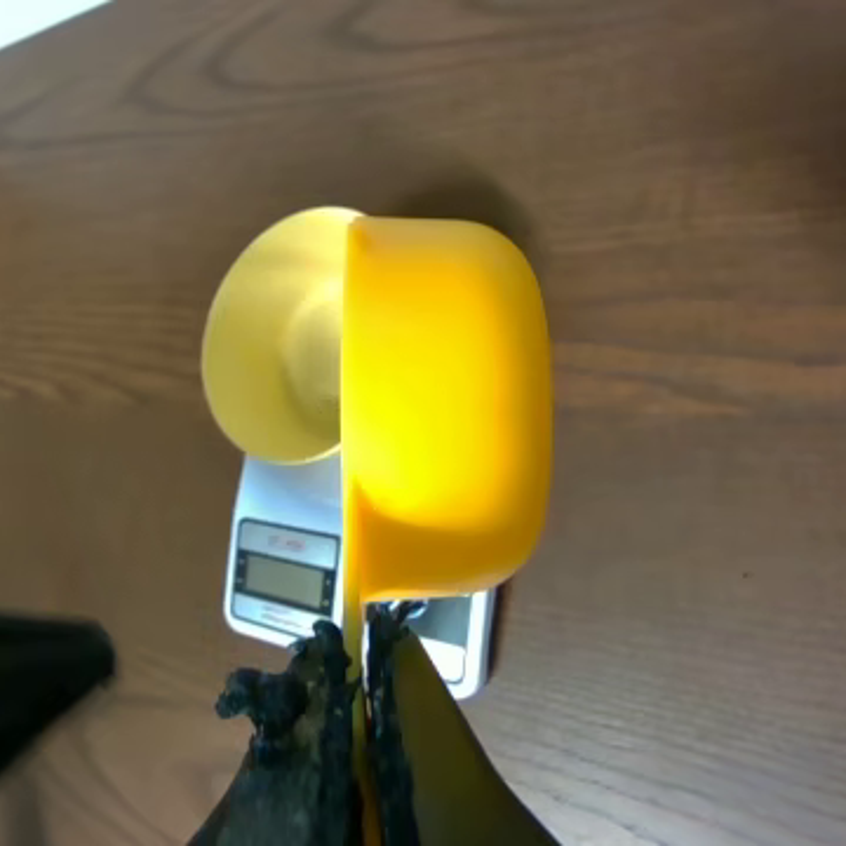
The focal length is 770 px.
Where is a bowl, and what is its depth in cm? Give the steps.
Position in the image: (273, 353)
Edges: (264, 459), (287, 218)
Apparent size = √((287 - 264)² + (459 - 218)²) = 242 px
True size ≈ 11.4 cm
Distance = focal length × true size / apparent size = 770 × 11.4 / 242 = 36.3 cm
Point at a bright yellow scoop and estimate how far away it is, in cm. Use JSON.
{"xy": [450, 403], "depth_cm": 9.3}
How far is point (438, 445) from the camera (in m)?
0.093
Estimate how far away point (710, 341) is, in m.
0.324
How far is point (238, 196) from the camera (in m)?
0.508
